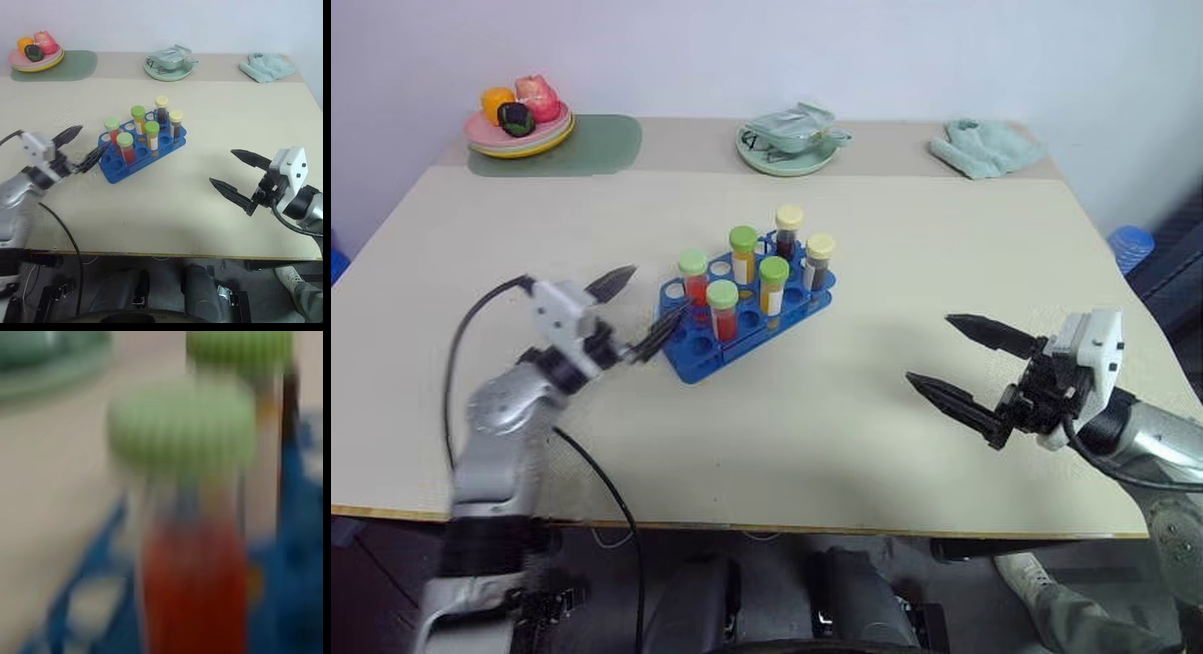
Who is nearer to the camera, point [255, 387] or the red tube at [193, 548]?
red tube at [193, 548]
I need to know which is nearer the camera, point [309, 613] or point [105, 382].
point [309, 613]
Which object, point [301, 573] or point [178, 403], has more distance to the camera?
point [301, 573]
How much distance separates the camera from point [223, 405]? Use millimeters.
135
Is the separation between point [171, 435] and the camera under 200 millimetres?
Yes
Not the pixel distance, the real one: how far is point [178, 403] from point [171, 435]? Use millimeters.
12
